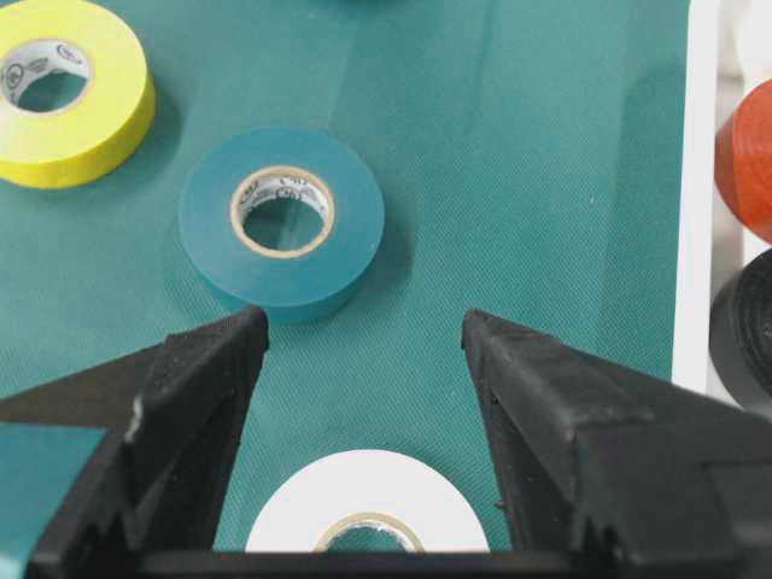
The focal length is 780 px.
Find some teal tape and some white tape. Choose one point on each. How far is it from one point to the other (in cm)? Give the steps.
Teal tape: pixel (261, 165), depth ~ 28.1 cm
White tape: pixel (387, 491), depth ~ 24.1 cm
Difference in the image plane ~ 11.6 cm
Depth difference = 28.1 - 24.1 = 4.0 cm
Straight-line distance = sqrt(difference in the image plane**2 + depth difference**2) = sqrt(11.6**2 + 4.0**2) = 12.3 cm
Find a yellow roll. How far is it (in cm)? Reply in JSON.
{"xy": [68, 145], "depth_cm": 27.7}
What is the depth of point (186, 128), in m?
0.306
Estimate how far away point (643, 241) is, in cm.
30.3
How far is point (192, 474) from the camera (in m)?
0.123
